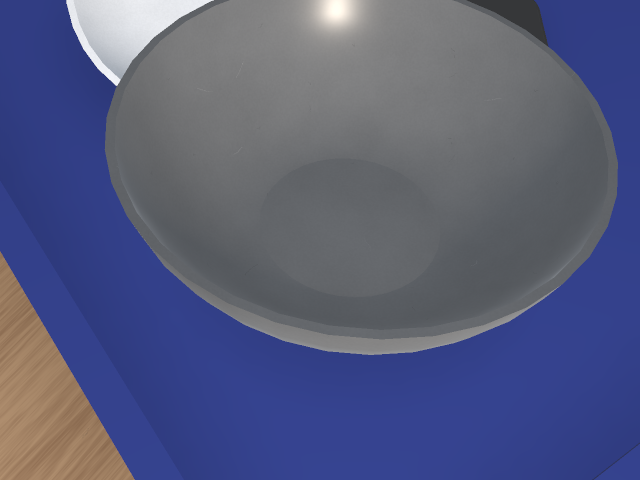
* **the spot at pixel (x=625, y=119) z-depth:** 0.38 m.
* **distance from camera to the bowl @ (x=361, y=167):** 0.34 m.
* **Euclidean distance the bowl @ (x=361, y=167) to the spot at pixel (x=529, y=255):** 0.08 m.
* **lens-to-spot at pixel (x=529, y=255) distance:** 0.29 m.
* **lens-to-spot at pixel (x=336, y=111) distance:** 0.35 m.
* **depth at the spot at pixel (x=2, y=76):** 0.38 m.
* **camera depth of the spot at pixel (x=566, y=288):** 0.34 m.
